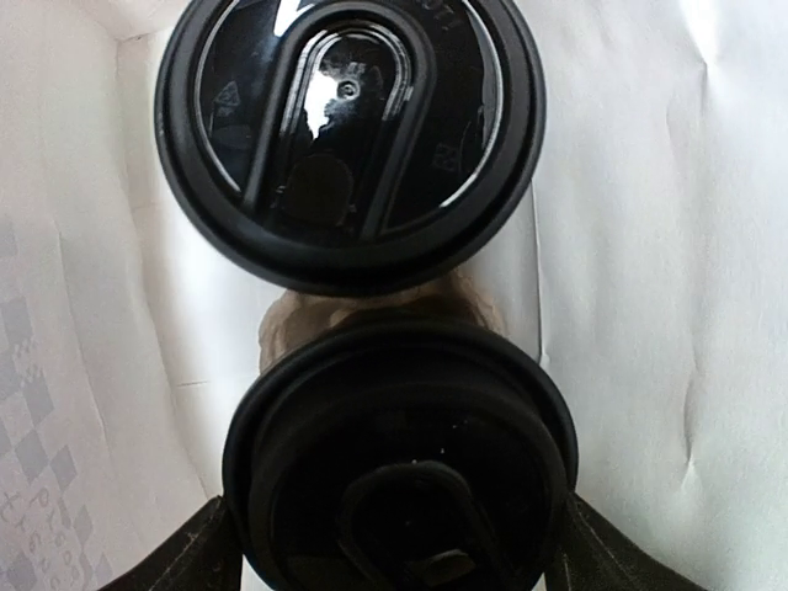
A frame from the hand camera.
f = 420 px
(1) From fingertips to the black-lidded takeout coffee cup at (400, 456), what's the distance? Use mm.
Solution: 30
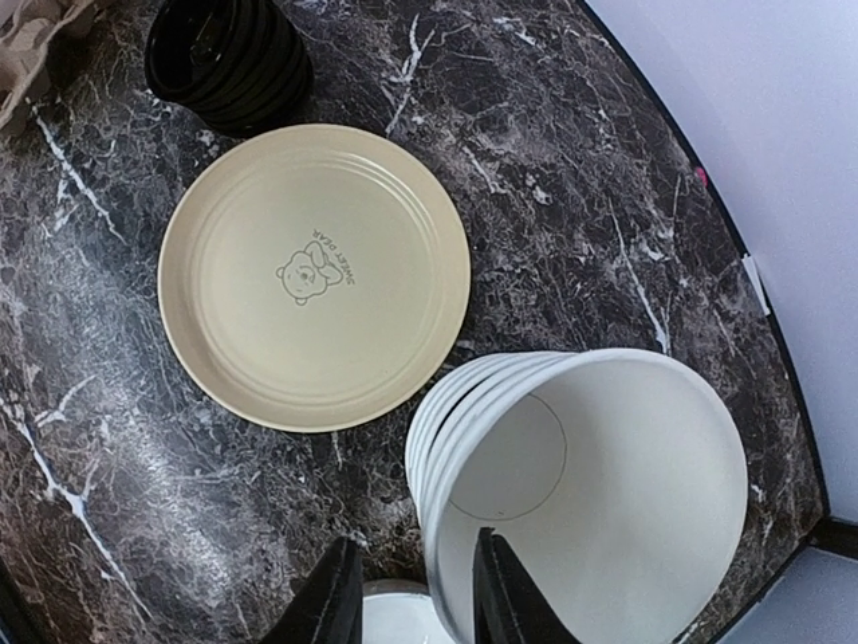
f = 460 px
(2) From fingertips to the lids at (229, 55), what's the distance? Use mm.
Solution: 253
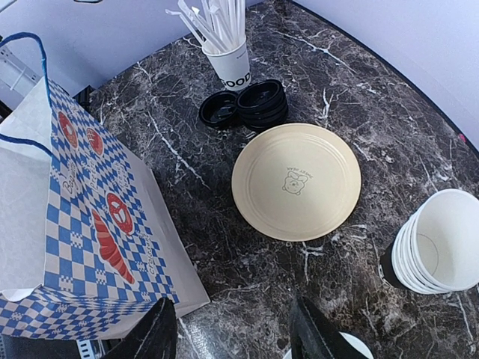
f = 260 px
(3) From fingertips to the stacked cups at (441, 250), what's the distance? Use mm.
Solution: 202
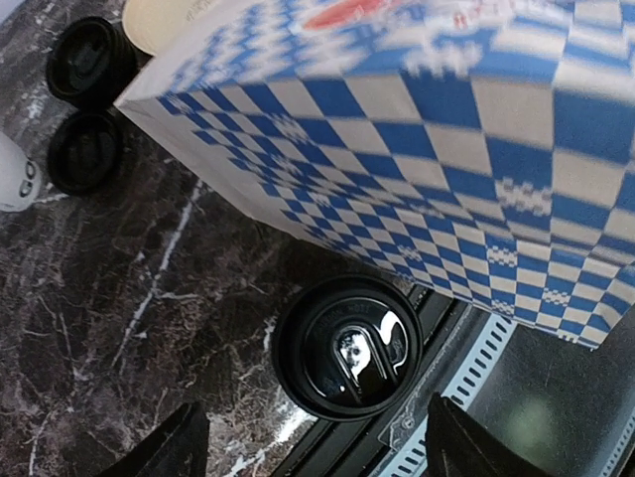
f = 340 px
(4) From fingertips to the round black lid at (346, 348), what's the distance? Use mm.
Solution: 82
